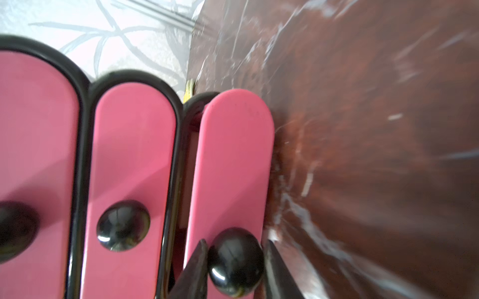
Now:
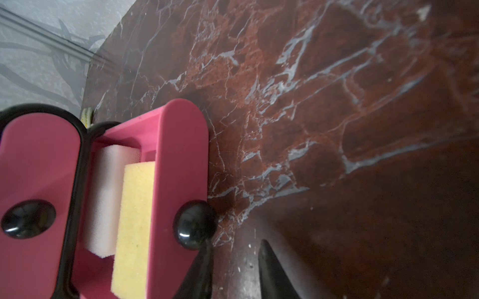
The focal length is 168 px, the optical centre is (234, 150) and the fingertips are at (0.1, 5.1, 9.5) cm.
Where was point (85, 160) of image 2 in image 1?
[180, 146]
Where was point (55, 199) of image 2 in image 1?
[149, 200]
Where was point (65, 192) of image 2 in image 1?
[161, 191]
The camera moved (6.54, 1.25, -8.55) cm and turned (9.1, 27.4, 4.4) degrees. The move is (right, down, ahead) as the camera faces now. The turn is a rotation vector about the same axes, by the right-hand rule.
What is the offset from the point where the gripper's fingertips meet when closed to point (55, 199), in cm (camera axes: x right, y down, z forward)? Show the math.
Match in image 1: (149, 200)
Lens distortion: small
With the camera's turn undone = (149, 200) rotated by (-9.1, -27.4, -4.4) degrees = (-8, 285)
Disparity in y = 285 - 199 = 86 px
Pixels from centre = 285 - 150 = 135 px
Depth = (focal length * move down - pixels from centre * move ahead) / disparity = (168 * 1.25 - 135 * (-8.55)) / 86 = (210 - (-1154.25)) / 86 = 1364.25 / 86 = 15.9 cm
Right of the camera ~ -16.9 cm
Down from the camera ~ 4.3 cm
From the fingertips = (right, down, depth) - fingertips = (-16.9, 4.3, 15.9) - (0.1, 5.1, 9.5) = (-17.0, -0.8, 6.4) cm
Between the fingers? no
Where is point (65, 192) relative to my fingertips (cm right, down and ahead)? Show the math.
Match in image 1: (161, 191)
Lens distortion: small
With the camera's turn undone = (161, 191) rotated by (-9.1, -27.4, -4.4) degrees = (22, 262)
Disparity in y = 262 - 192 = 70 px
Pixels from centre = 262 - 150 = 112 px
Depth = (focal length * move down - pixels from centre * move ahead) / disparity = (168 * 1.25 - 112 * (-8.55)) / 70 = (210 - (-957.6)) / 70 = 1167.6 / 70 = 16.7 cm
Right of the camera ~ -16.8 cm
Down from the camera ~ 3.9 cm
From the fingertips = (right, down, depth) - fingertips = (-16.8, 3.9, 16.7) - (0.1, 5.1, 9.5) = (-16.9, -1.2, 7.2) cm
Between the fingers? no
